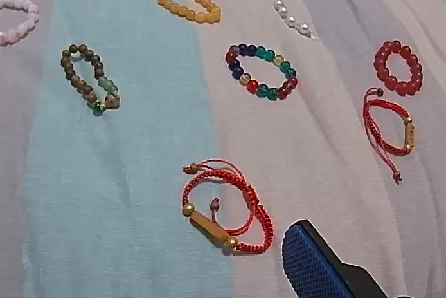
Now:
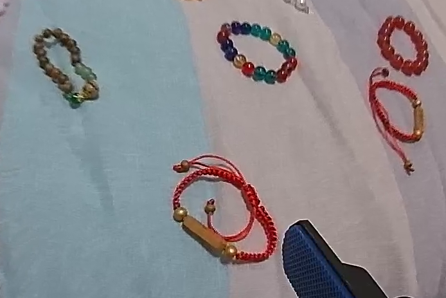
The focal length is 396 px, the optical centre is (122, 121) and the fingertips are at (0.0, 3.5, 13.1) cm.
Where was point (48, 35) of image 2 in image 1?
[74, 50]
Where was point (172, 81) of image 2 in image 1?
[183, 93]
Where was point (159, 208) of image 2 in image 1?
[170, 204]
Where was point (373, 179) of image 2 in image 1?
[367, 186]
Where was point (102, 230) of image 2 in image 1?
[120, 221]
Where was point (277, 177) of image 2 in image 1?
[278, 181]
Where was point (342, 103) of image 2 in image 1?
[339, 118]
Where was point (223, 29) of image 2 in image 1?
[231, 50]
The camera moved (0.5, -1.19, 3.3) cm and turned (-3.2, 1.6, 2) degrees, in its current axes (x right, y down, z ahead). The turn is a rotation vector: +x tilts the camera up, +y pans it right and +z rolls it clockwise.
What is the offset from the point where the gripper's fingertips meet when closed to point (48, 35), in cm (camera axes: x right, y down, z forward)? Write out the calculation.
Same point in image 1: (74, 50)
Lens distortion: too large to triangulate
Depth: about 30.3 cm
Right of the camera: about -5.8 cm
Down from the camera: about -6.8 cm
From the fingertips = (right, down, depth) - fingertips = (-5.8, -6.8, 30.3) - (0.0, 3.5, 13.1) = (-5.8, -10.3, 17.2) cm
Is that point where the fingertips would close? no
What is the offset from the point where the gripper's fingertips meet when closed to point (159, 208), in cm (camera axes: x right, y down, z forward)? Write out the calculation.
Same point in image 1: (170, 204)
Lens distortion: small
With the camera's turn undone = (170, 204) rotated by (3.2, -1.6, -2) degrees = (161, 179)
Parallax in y = 179 - 208 = -29 px
Pixels from centre = 179 - 121 = 58 px
Depth = (focal length * move down - pixels from centre * move ahead) / parallax = (396 * (-1.19) - 58 * 3.3) / (-29) = (-471.24 - 191.4) / (-29) = -662.64 / (-29) = 22.8 cm
Right of the camera = (x - centre x) * depth / focal length = (159 - 122) * 22.8 / 396 = 2.1 cm
Down from the camera = (y - centre y) * depth / focal length = (208 - 121) * 22.8 / 396 = 5.0 cm
From the fingertips = (right, down, depth) - fingertips = (2.1, 5.0, 22.8) - (0.0, 3.5, 13.1) = (2.1, 1.5, 9.7) cm
Is that point where the fingertips would close? no
